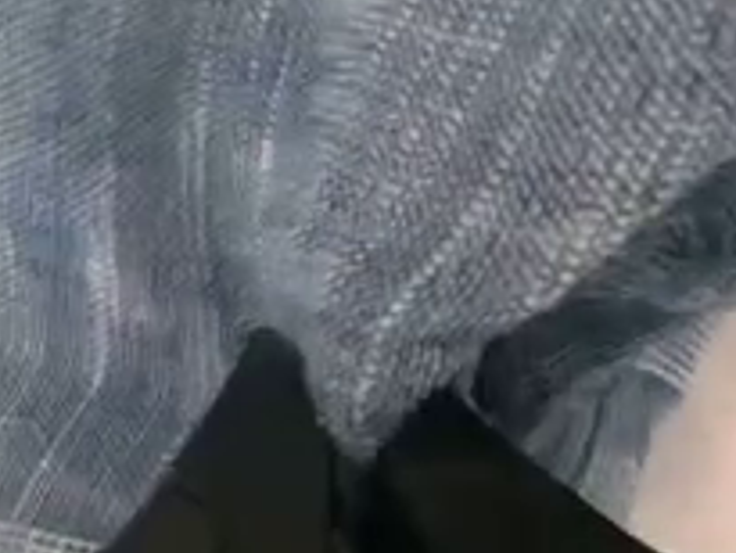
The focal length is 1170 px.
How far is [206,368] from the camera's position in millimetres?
126

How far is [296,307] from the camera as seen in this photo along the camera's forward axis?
0.10 meters

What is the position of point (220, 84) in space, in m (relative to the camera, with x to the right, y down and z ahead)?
(-0.016, -0.020, 0.120)

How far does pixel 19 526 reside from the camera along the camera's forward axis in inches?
5.18

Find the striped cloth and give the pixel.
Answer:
(310,335)

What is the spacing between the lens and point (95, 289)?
0.13m

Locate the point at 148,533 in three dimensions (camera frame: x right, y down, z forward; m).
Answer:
(-0.013, 0.015, 0.067)

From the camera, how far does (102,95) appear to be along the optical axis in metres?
0.12

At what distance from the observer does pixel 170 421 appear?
0.421 feet

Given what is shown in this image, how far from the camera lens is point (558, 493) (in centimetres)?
7.6

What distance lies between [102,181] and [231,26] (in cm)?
2.3

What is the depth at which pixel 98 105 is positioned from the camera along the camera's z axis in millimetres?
125
